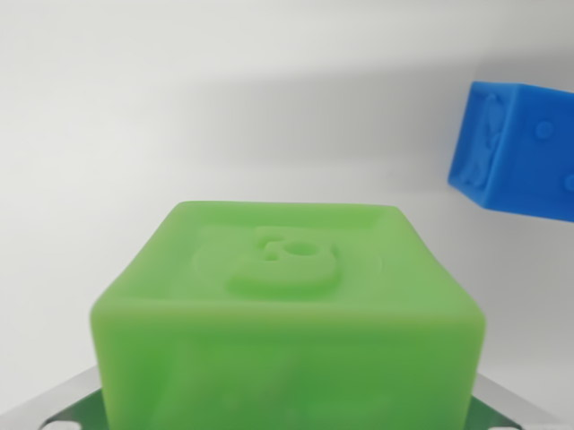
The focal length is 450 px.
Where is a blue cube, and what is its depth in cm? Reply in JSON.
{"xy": [513, 163], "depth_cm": 19.4}
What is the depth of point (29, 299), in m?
0.27
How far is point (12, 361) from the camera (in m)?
0.28
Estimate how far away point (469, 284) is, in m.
0.27
